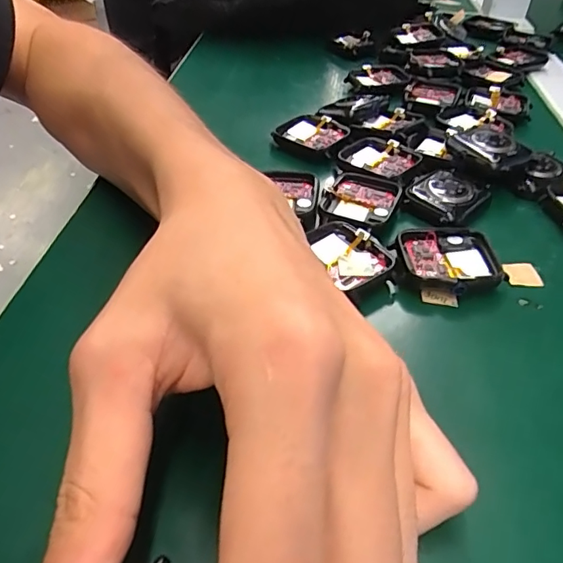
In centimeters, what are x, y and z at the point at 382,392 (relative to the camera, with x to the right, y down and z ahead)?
(2.4, 2.6, 11.8)

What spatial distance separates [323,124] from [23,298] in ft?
0.679

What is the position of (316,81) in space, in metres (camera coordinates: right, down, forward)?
(0.029, -0.165, 0.409)

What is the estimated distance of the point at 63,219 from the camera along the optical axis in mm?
1722

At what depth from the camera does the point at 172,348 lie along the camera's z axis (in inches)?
5.18

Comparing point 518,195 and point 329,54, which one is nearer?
point 518,195

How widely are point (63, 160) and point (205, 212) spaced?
5.916ft

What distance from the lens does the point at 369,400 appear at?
0.382ft

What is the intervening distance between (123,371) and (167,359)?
0.011 m

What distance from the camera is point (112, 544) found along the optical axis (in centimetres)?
11.1

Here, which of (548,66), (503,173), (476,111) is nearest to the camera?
(503,173)

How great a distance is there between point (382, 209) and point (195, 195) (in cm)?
12.0

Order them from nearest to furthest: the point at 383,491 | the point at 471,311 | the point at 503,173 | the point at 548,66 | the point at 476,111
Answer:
the point at 383,491 → the point at 471,311 → the point at 503,173 → the point at 476,111 → the point at 548,66

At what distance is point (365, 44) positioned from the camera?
452 millimetres

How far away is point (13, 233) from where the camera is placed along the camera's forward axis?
1484mm

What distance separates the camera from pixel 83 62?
278 millimetres

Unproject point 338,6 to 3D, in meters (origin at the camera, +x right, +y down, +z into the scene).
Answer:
(0.053, -0.252, 0.453)

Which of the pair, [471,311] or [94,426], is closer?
[94,426]

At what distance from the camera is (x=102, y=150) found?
256mm

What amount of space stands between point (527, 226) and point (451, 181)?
0.153 feet

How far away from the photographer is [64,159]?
1.752m

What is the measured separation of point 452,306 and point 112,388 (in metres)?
0.151

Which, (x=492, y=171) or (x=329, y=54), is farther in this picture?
(x=329, y=54)
